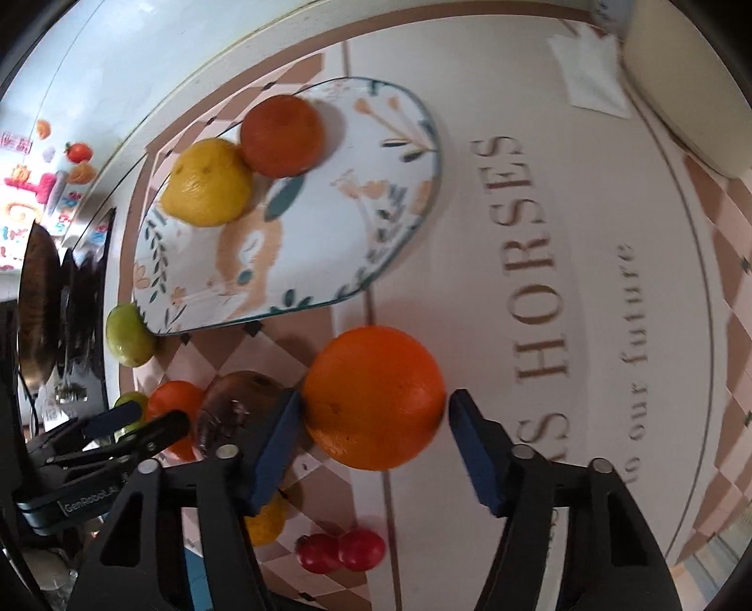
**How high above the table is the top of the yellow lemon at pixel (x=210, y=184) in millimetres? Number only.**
67

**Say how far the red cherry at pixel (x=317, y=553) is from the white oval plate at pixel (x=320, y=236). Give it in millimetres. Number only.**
201

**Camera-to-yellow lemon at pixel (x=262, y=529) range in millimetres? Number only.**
135

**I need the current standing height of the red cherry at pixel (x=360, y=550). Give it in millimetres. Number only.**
24

